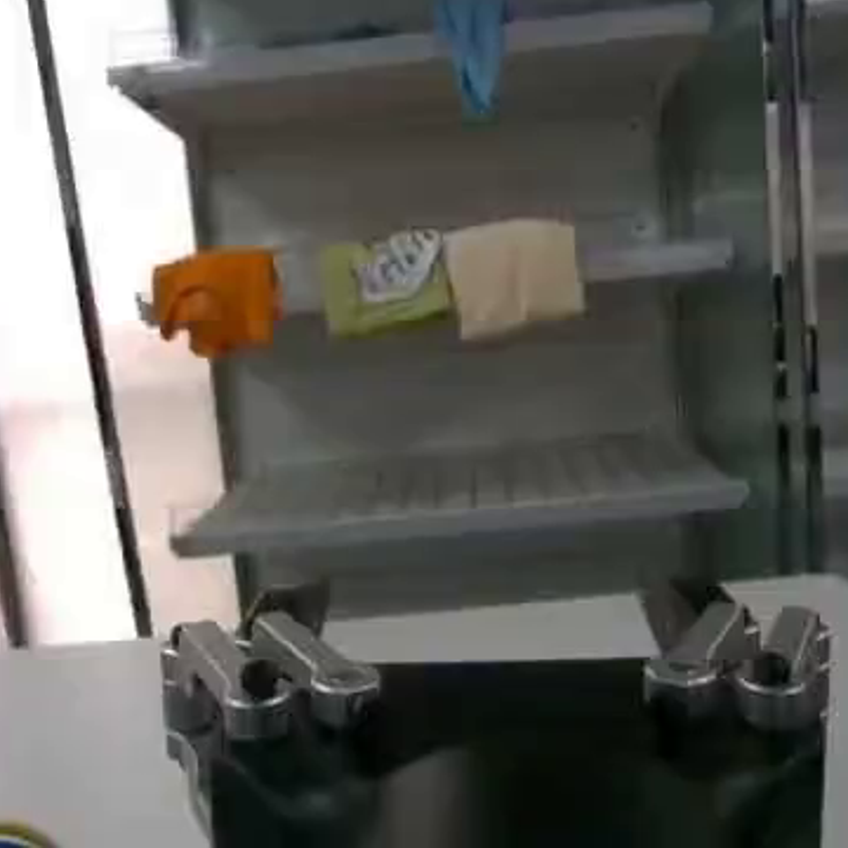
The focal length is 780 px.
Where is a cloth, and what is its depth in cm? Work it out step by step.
Pixel: (512, 260)
Edge pixels: (452, 287), (575, 266)
Size in pixels = √((575 - 452)² + (287 - 266)²) = 125 px
Actual size ≈ 18.4 cm
Depth = focal length · actual size / size in pixels = 780 · 18.4 / 125 = 114.8 cm
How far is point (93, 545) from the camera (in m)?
1.89
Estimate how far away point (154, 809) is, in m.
0.45
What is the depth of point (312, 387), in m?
1.57
